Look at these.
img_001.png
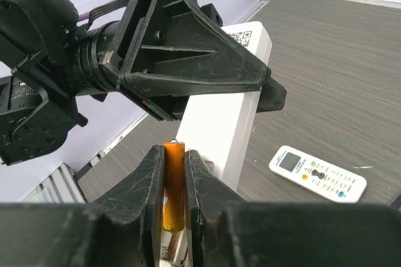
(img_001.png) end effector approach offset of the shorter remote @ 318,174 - 13.5 centimeters
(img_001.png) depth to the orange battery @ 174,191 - 13.3 centimeters
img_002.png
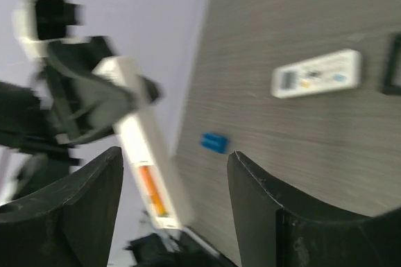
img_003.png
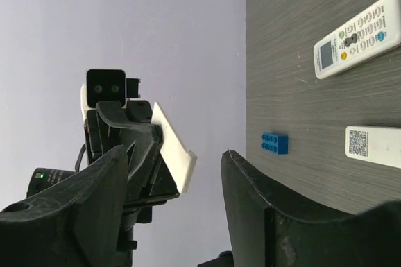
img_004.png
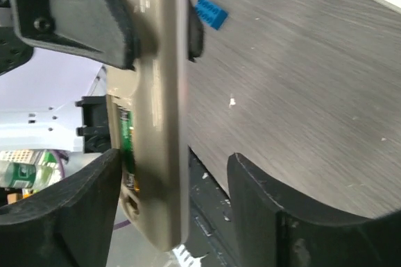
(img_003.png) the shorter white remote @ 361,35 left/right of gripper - Right
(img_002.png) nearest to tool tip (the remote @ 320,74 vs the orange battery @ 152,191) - The orange battery
